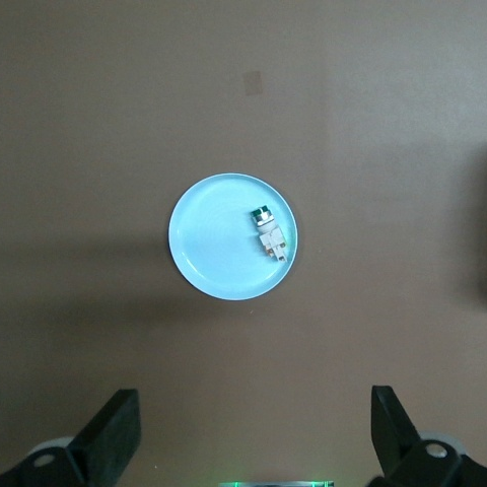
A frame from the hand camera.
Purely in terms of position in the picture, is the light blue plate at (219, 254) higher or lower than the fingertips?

higher

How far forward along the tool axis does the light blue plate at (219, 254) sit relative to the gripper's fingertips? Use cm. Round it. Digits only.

42

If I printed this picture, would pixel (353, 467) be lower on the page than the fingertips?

yes

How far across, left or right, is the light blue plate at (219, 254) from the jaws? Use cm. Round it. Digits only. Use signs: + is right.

-8

